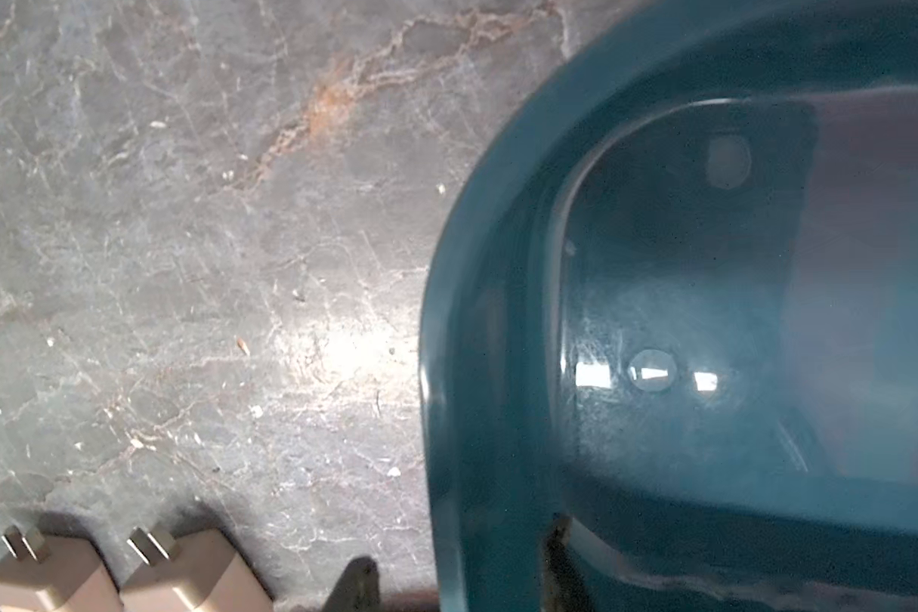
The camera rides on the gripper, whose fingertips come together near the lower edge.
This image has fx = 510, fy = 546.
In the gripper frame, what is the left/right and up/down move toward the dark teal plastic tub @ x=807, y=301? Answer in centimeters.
right by 8.4 / up by 3.6
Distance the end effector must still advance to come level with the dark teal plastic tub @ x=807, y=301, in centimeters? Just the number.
4.8
